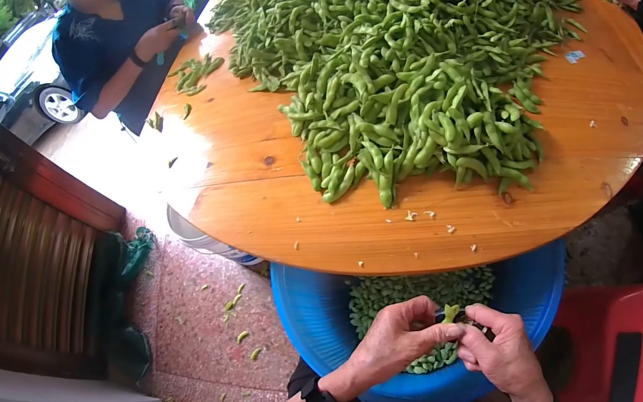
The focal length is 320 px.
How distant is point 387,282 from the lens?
537mm

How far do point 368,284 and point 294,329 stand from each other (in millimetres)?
182

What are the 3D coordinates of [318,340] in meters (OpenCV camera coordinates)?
(-0.006, 0.194, 0.420)

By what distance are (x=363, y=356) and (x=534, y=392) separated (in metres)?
0.19

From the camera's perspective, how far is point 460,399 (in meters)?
0.33

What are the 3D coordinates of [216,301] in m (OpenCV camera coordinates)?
(-0.441, 0.407, 1.240)

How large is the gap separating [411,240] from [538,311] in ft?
0.70

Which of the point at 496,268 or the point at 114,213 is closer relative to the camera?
the point at 496,268

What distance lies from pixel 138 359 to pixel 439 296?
4.439 feet

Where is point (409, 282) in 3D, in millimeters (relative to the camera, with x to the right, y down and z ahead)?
(150, 140, 526)

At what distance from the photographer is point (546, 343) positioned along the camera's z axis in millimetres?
848

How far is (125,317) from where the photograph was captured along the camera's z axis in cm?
129.1

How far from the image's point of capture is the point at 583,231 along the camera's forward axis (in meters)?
0.96

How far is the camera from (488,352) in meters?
0.26

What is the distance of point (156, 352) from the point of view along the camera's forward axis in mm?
1201

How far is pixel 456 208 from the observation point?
364 millimetres

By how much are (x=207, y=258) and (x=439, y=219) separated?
3.879 feet

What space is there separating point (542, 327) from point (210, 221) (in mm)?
480

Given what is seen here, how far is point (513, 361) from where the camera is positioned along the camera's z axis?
245mm
